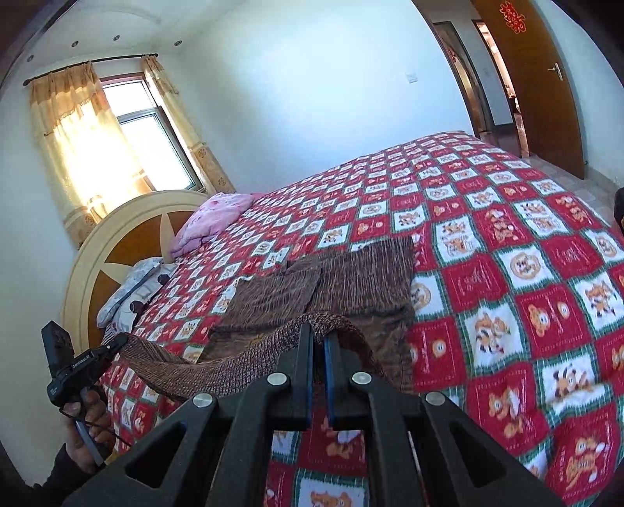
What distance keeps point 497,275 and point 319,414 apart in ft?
0.974

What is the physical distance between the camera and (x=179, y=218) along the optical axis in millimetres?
1592

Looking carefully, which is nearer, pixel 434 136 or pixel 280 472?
pixel 280 472

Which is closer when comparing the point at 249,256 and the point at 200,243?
the point at 249,256

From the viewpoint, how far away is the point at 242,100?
6.456 feet

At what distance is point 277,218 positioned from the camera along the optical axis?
100.9cm

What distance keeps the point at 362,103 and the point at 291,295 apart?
2.158 metres

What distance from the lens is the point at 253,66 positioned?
173.1cm

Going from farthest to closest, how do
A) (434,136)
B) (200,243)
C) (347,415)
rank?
(200,243) → (434,136) → (347,415)

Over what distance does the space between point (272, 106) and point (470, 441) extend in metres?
2.601

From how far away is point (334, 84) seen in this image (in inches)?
69.51

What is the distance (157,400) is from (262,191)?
2435mm

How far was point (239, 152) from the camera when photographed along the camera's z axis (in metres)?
2.320

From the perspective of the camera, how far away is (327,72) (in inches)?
67.05

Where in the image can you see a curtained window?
(117,133)

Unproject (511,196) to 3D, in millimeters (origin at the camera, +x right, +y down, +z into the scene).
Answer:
(434, -157, 377)

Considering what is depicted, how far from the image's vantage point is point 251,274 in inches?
26.77

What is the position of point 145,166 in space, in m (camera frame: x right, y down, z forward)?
(-1.307, -0.781, 1.387)
